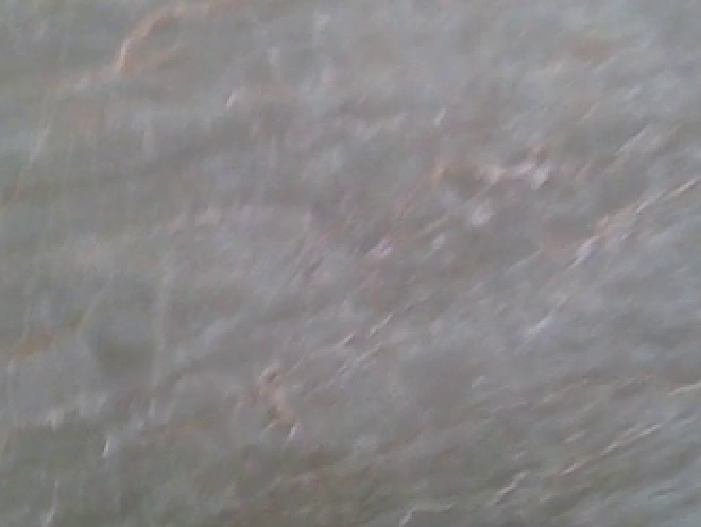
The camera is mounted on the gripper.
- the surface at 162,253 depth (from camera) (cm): 25.6
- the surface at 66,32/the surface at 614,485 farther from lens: surface at 66,32
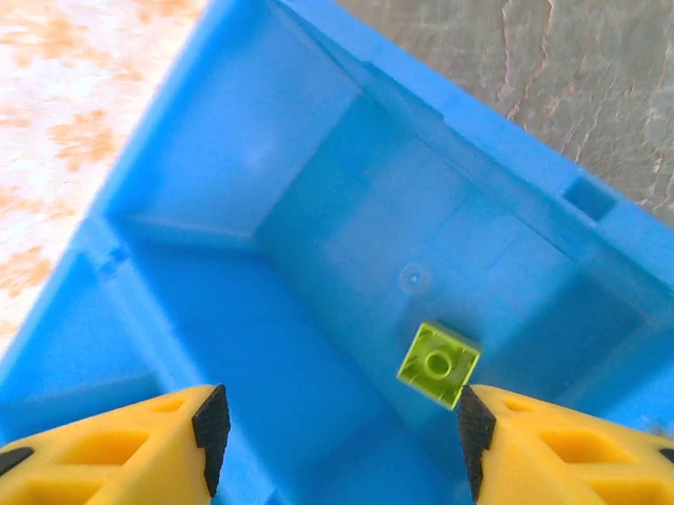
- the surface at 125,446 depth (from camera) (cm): 7.1
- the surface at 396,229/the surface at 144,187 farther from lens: surface at 396,229
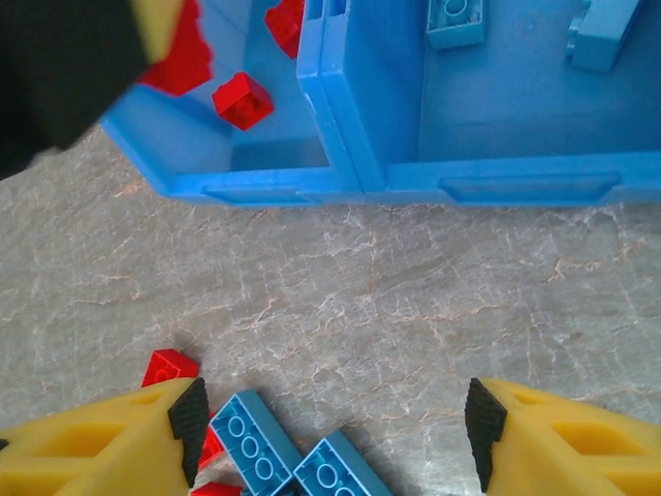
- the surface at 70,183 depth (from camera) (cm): 42.1
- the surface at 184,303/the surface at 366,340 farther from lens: surface at 184,303
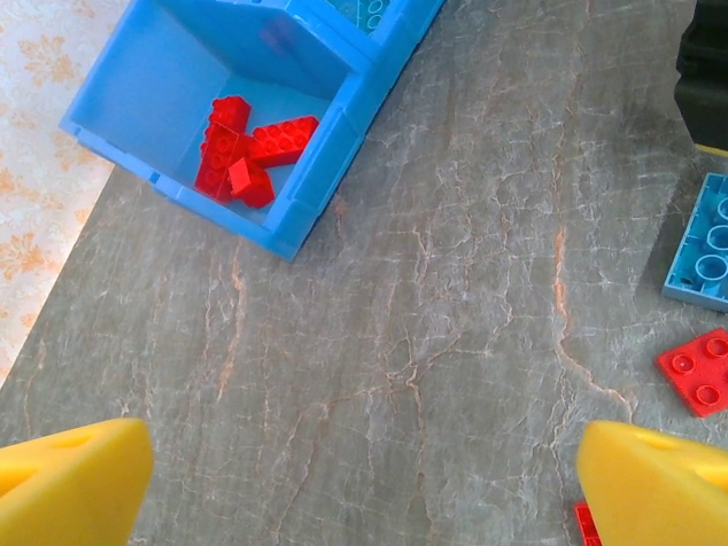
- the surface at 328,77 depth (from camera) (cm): 35.0
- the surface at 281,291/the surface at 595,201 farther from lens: surface at 281,291
